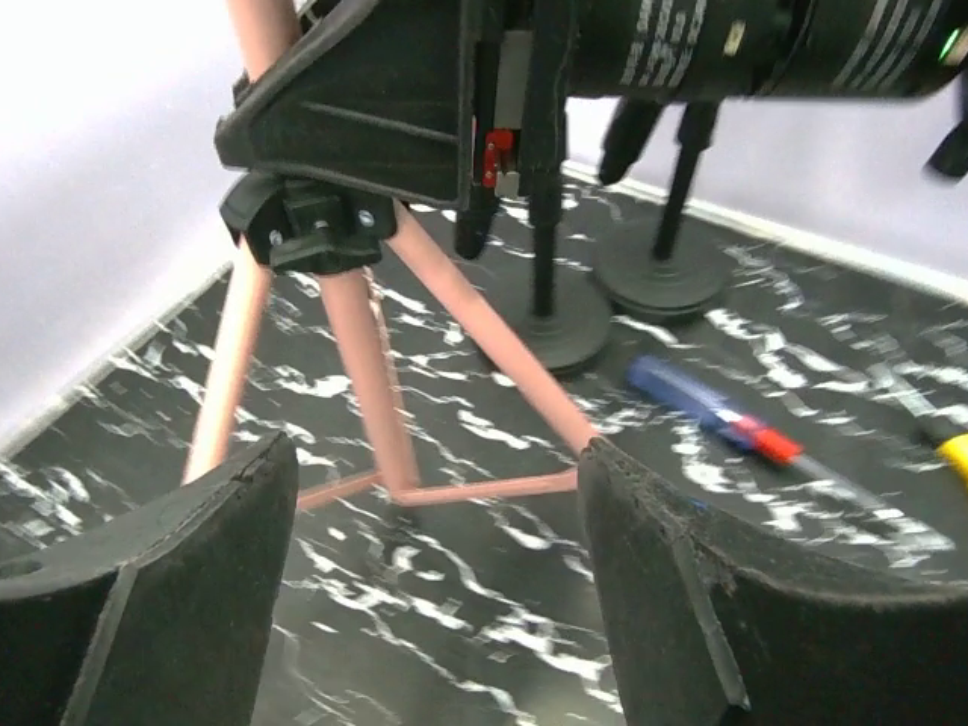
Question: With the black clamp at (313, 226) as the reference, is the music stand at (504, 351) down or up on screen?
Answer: Down.

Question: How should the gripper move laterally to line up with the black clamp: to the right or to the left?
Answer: Left.

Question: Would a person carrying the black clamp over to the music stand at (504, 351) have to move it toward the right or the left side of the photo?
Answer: Right.

